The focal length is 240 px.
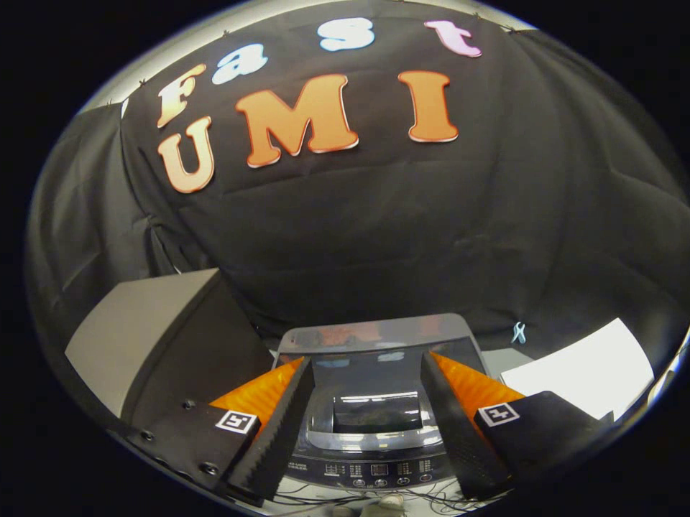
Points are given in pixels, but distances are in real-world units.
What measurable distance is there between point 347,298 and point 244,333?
69.0cm

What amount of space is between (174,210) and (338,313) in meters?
1.01

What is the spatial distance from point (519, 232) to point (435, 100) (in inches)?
25.74

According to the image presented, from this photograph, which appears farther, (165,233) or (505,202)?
(165,233)

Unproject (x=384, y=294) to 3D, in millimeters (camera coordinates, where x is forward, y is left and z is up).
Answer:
(1007, -170, -182)

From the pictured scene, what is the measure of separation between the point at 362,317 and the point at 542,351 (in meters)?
1.07

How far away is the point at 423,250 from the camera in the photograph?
2.840 feet

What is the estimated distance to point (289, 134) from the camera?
2.193 feet

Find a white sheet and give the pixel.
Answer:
(588,373)

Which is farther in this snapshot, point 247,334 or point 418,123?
point 418,123

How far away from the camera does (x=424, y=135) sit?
630 mm

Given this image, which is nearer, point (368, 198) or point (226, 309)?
point (226, 309)

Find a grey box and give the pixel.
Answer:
(142, 337)

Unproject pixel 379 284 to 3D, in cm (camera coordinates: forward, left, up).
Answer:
(97.7, -14.3, -12.6)

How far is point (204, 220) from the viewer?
905 millimetres

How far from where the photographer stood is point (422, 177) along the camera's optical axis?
713 mm

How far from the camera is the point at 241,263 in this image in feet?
3.32

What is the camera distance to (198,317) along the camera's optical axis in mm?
280

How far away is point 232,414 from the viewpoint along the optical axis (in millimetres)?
65

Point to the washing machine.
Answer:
[369,431]
